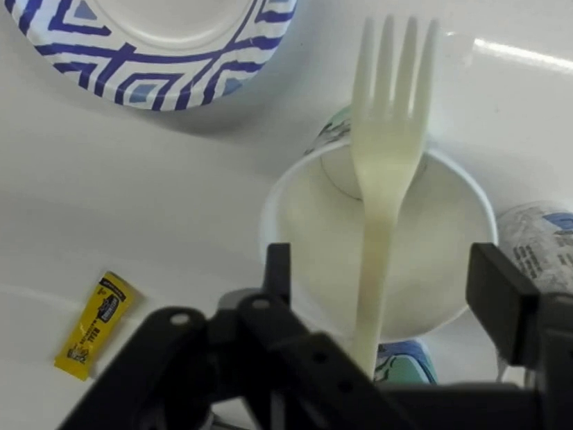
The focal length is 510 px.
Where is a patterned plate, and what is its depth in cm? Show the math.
Position in the image: (141, 68)
Edge pixels: (21, 32), (286, 32)
Apparent size = 286 - 21 = 265 px
True size ≈ 12.9 cm
Depth = focal length * true size / apparent size = 510 * 12.9 / 265 = 24.8 cm
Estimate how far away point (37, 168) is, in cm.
32.7
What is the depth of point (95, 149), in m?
0.315
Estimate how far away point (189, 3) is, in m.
0.264
